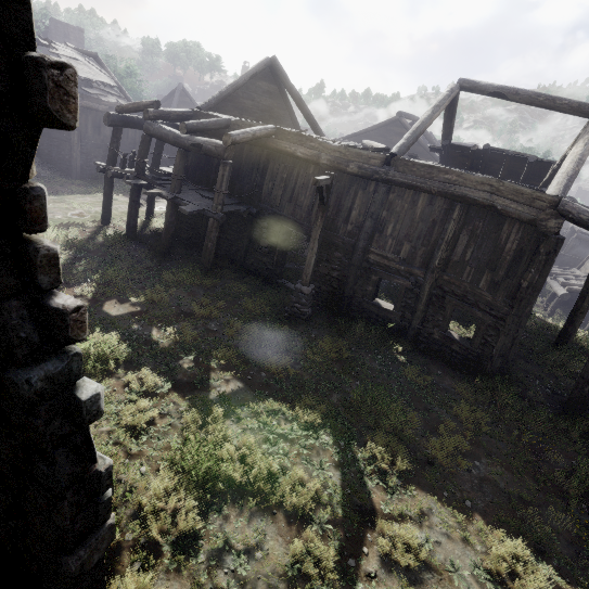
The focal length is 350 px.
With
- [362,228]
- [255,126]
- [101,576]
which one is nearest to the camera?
[101,576]

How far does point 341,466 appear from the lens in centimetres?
687

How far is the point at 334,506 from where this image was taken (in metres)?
6.06

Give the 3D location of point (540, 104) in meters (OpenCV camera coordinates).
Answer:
(8.48, -6.60, 12.28)

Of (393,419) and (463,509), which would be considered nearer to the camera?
(463,509)

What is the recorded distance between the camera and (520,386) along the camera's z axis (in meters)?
10.9

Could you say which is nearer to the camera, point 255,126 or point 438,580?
point 438,580

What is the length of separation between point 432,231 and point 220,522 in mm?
9326

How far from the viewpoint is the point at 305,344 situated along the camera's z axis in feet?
34.1

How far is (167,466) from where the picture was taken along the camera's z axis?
5.73 meters

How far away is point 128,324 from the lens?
9.47 meters

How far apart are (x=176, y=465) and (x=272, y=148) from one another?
36.1 feet

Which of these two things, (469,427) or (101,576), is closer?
(101,576)

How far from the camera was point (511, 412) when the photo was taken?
30.9ft

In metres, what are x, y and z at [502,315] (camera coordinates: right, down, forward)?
(5.92, 0.56, 10.34)

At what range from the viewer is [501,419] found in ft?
30.4

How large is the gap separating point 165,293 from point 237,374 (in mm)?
4530

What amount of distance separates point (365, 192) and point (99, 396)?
10432 mm

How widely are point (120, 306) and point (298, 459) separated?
22.7 feet

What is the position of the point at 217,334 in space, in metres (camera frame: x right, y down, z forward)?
(-2.25, 1.14, 9.99)

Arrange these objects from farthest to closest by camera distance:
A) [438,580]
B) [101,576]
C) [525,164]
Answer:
[525,164] → [438,580] → [101,576]

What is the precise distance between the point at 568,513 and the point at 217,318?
29.7 feet

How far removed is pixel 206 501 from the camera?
5.62 m
